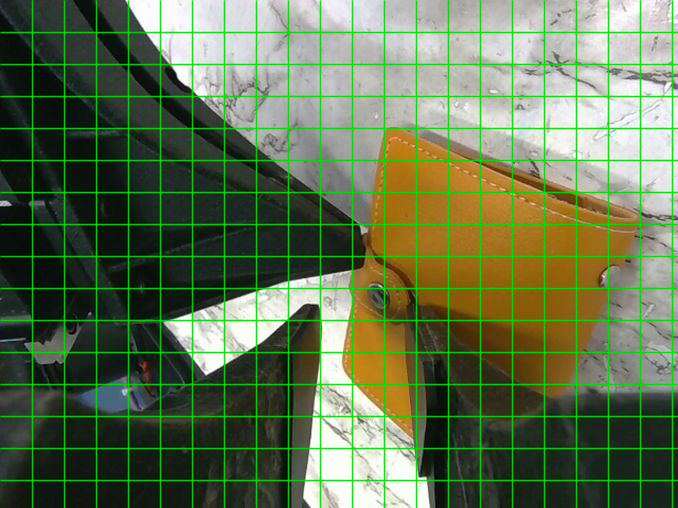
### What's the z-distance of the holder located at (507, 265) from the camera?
12.4 centimetres

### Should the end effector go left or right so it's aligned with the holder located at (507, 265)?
right

